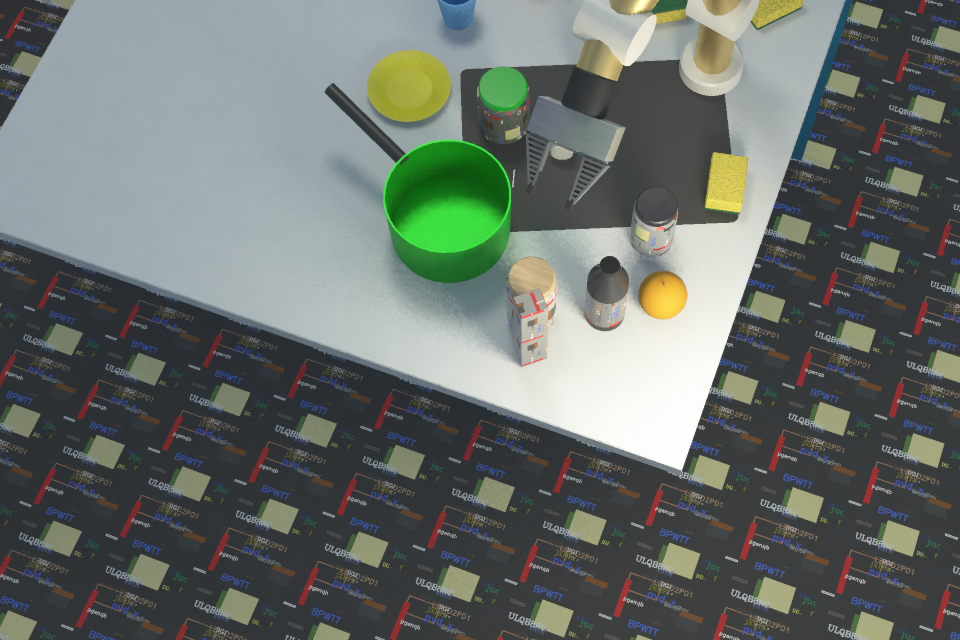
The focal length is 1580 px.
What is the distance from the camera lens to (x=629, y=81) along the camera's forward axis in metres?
2.664

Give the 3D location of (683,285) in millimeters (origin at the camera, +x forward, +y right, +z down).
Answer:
(2447, 316, -54)

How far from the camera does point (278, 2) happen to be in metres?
2.750

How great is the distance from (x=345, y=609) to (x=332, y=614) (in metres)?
0.026

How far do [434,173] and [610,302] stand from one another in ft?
1.303

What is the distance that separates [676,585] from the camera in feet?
9.938

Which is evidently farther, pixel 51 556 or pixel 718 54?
pixel 51 556

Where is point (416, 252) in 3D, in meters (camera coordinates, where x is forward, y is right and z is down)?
(2.444, -0.098, -0.105)

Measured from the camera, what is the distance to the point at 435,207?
257.3 cm

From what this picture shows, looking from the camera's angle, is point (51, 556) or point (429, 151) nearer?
point (429, 151)

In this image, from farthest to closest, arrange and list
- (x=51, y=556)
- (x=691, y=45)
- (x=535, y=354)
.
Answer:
(x=51, y=556)
(x=691, y=45)
(x=535, y=354)

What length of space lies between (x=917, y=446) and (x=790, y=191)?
61.2 cm

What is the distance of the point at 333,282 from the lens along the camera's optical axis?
8.295 ft

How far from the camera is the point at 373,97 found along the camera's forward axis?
265.1cm

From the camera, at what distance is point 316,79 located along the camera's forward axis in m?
2.684

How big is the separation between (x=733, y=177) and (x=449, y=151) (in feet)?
1.510

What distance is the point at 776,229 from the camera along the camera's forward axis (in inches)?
131.16
